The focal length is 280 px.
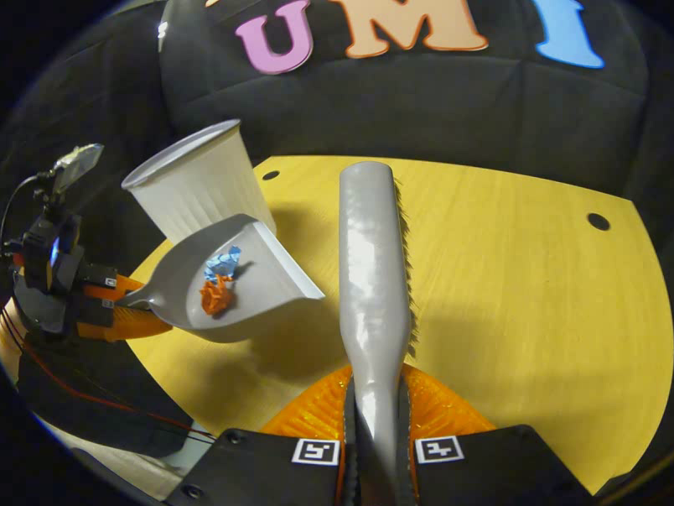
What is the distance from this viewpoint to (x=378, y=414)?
0.092 metres

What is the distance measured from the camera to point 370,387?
99mm

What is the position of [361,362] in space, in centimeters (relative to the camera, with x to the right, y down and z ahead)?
(0.9, 5.1, 10.5)

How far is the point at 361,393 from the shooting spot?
0.324 ft

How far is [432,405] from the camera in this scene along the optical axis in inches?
3.55

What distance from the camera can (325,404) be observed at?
0.098 m

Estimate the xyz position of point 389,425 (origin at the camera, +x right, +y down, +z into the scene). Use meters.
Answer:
(0.019, 0.078, 0.089)

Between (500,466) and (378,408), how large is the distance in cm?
5.8

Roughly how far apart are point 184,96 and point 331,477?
103.0 centimetres

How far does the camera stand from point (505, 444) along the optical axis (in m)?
0.051

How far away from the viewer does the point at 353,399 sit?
3.92 inches

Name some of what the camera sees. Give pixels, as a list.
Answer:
- broom (373,273)

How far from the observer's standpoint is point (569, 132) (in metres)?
0.312
